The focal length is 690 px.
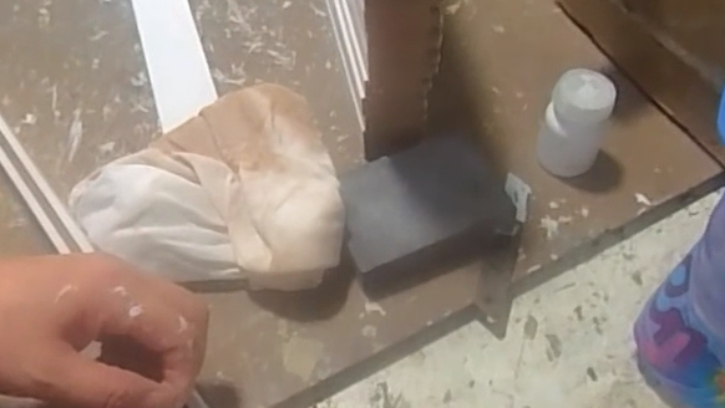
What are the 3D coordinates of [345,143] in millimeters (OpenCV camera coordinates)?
(-11, -41, 471)

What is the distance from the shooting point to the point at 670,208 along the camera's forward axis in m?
0.438

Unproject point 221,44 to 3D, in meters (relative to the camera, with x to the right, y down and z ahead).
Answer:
(-0.110, -0.124, 0.538)

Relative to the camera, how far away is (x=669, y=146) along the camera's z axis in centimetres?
45.9

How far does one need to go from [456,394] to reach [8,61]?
41.9 centimetres

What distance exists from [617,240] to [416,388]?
0.516ft

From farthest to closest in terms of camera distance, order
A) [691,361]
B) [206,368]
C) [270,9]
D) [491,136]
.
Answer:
[270,9], [491,136], [206,368], [691,361]

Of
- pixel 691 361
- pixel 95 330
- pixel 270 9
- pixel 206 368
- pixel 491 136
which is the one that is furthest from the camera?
pixel 270 9

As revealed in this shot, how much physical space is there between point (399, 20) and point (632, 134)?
208 millimetres

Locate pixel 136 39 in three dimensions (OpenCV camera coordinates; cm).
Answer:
(-17.7, -12.9, 54.3)

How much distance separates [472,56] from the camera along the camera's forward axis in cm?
51.5

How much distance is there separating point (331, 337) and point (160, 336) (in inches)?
4.60

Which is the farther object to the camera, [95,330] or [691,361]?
[691,361]

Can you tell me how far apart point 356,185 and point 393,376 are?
11.4cm

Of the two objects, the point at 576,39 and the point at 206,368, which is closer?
the point at 206,368

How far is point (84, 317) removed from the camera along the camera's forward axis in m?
0.280

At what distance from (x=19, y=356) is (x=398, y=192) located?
22.2cm

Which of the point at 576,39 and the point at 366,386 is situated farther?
the point at 576,39

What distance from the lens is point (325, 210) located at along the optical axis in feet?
1.251

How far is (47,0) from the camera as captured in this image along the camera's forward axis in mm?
585

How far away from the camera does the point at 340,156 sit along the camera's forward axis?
468mm

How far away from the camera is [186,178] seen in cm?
40.6

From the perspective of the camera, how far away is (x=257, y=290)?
406 millimetres
